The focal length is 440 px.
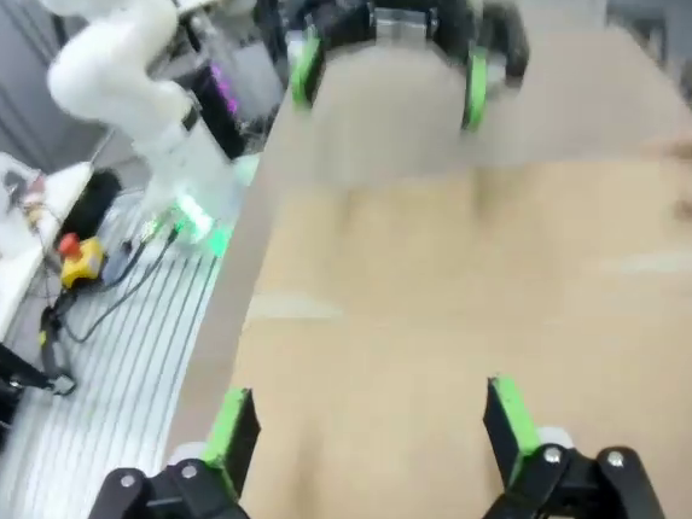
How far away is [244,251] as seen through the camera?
1.546ft

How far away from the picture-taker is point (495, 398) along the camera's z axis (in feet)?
0.399

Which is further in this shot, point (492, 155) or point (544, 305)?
point (492, 155)

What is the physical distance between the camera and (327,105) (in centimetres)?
61.5

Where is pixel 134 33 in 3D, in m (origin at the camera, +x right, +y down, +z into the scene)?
(-0.281, -0.302, 0.478)

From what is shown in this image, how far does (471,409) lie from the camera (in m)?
0.200

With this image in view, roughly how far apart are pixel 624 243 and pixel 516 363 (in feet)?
0.368

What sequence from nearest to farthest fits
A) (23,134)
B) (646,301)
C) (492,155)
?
(646,301)
(492,155)
(23,134)

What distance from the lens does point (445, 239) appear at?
277mm

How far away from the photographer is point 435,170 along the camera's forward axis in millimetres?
464

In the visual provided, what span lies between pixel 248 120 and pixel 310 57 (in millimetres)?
2155

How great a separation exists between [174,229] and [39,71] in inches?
111.80

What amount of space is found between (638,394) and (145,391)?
0.588 metres

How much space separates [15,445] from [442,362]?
754 mm

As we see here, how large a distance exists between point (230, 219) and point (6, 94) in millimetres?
2720

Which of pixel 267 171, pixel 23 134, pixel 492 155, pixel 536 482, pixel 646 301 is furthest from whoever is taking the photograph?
pixel 23 134

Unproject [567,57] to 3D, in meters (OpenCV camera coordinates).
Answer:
(0.329, -0.305, 0.546)

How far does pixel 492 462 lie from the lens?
0.170m

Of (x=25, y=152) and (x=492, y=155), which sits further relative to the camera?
(x=25, y=152)

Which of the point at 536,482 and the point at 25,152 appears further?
the point at 25,152

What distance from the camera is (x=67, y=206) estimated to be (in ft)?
2.484

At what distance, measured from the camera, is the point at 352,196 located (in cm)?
32.3

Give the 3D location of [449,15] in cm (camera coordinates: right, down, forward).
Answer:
(6.3, -14.9, 23.2)
